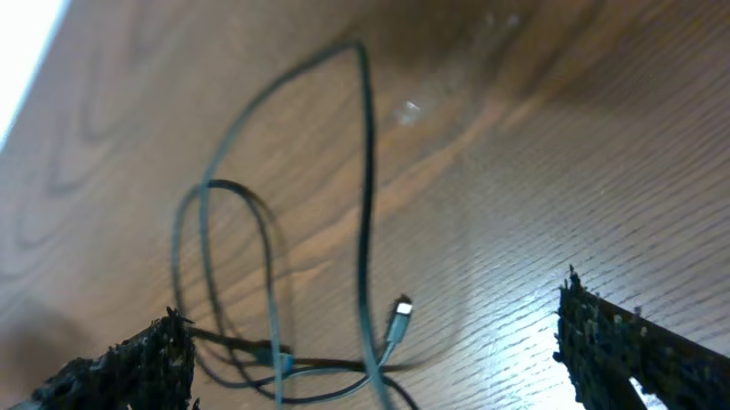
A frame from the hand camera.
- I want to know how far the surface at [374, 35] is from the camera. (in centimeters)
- I'd say 22.7 cm.
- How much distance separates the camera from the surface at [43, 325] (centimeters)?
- It's 45.0 cm away.
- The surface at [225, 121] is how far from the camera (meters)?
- I'd say 0.286 m.
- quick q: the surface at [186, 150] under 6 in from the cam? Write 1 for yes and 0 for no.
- 0
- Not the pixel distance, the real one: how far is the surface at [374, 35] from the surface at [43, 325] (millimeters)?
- ~522 mm
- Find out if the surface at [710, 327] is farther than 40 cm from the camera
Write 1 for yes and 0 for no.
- 0
